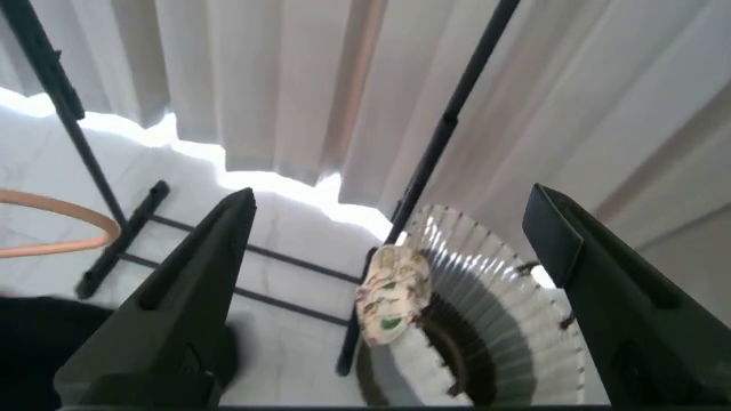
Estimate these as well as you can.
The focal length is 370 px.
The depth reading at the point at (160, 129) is 124.5 centimeters.
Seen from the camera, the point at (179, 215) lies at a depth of 115.7 centimeters.
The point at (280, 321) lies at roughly 105.7 centimeters from the camera.
